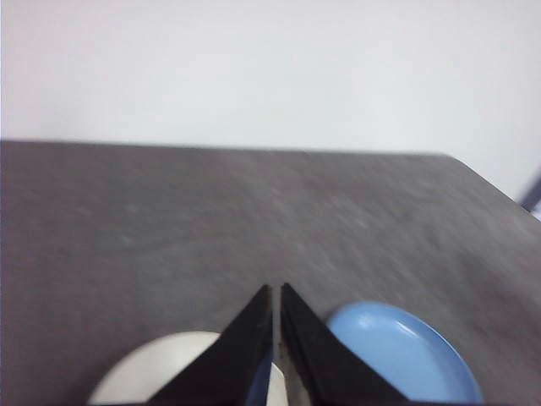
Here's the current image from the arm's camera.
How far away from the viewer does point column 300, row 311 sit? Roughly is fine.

0.10 m

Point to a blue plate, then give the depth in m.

column 406, row 356, 0.50 m

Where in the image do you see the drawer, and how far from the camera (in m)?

I can't tell, because I don't see any drawer.

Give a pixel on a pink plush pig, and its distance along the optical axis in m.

I can't see the pink plush pig here.

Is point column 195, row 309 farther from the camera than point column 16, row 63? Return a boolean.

false

